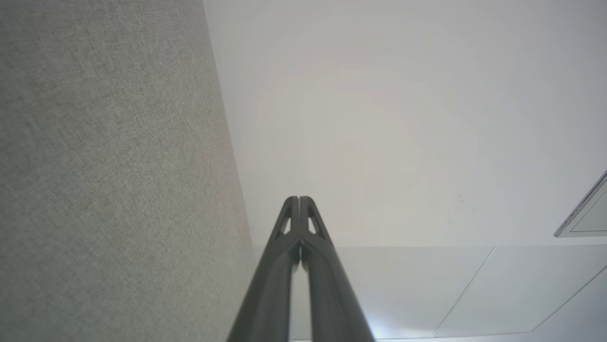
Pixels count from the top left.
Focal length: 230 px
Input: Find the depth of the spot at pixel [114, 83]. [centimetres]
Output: 15.7
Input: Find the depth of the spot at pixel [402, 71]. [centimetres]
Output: 48.2
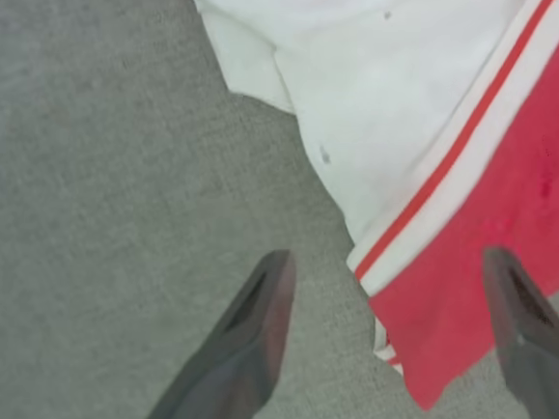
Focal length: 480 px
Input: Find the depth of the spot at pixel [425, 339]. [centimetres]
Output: 17.6
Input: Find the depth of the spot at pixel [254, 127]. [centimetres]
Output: 18.2
